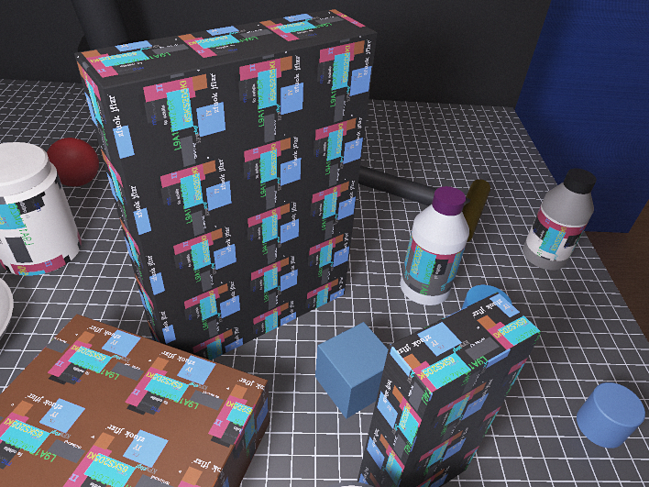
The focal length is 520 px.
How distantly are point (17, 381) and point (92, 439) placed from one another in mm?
81

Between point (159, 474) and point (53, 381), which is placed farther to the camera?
point (53, 381)

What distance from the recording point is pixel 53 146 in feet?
2.097

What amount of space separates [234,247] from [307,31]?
6.77 inches

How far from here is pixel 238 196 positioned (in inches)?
15.30

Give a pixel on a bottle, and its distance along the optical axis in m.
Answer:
(560, 221), 0.566 m

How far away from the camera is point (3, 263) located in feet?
1.793

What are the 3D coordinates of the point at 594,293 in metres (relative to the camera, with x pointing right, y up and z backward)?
(0.310, -0.057, -0.586)

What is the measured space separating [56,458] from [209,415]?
102 mm

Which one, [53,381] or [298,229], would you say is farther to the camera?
[298,229]

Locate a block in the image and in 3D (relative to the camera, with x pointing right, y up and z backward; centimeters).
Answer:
(351, 368), at (2.3, -10.5, -43.3)

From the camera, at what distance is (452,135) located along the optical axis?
83.3 centimetres

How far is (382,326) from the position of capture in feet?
1.746

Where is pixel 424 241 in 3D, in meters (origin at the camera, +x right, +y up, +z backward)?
(0.099, 0.002, -0.506)

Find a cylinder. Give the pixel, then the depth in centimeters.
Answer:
[610, 415], 42.6 centimeters

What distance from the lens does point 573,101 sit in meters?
1.432

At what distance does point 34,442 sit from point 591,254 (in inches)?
24.13

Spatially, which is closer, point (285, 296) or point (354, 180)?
point (354, 180)

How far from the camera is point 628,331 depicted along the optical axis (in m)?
0.546

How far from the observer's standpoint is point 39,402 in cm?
37.6
